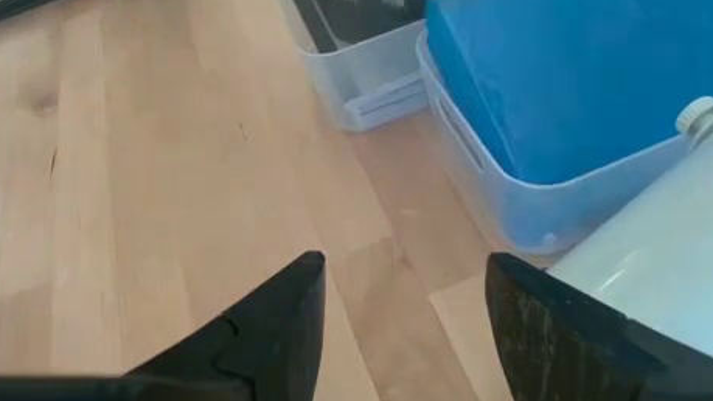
gap between jaw tips and the blue case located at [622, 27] (mm)? -> 243
